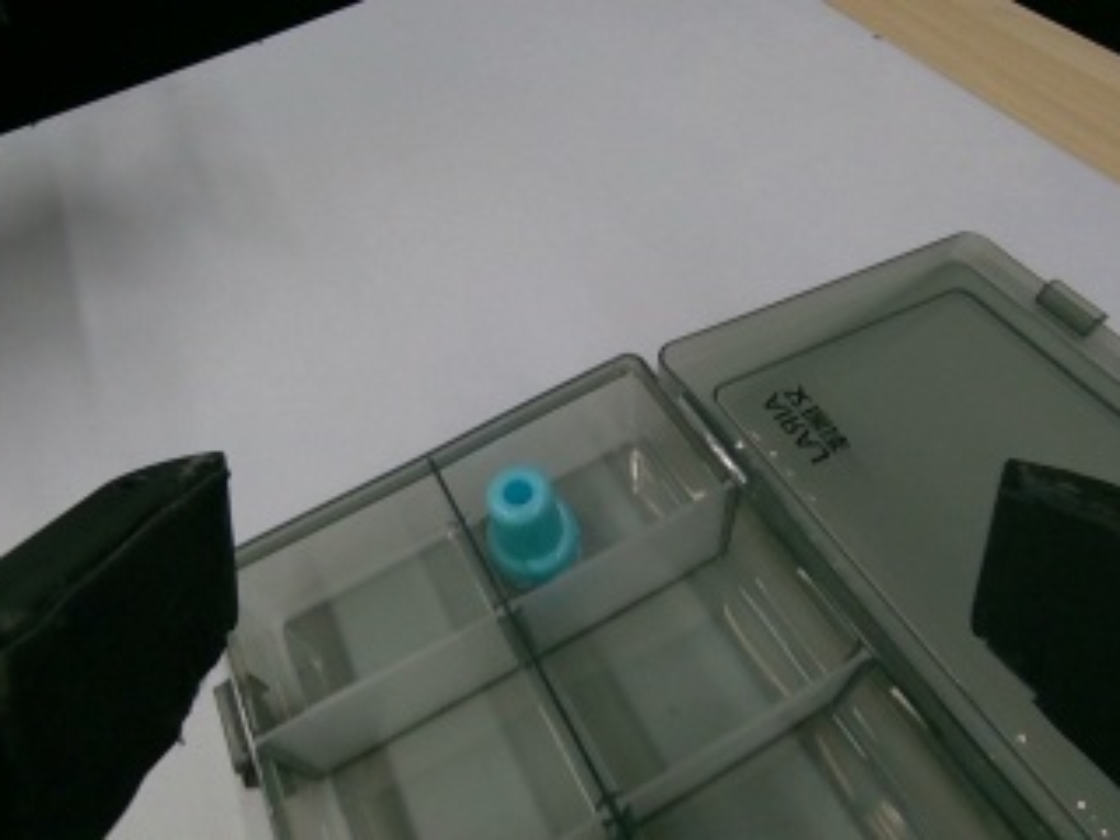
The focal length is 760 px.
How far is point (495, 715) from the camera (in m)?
0.204
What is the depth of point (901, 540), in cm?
21.1
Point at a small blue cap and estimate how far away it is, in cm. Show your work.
Position in the image: (530, 523)
Opposite edges: (486, 544), (565, 504)
Apparent span = sqrt((565 - 486)**2 + (544 - 504)**2) = 89 px
True span ~ 2.3 cm
Distance from the camera = focal length * true span / apparent span = 760 * 2.3 / 89 = 19.6 cm
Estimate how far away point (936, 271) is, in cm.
25.6
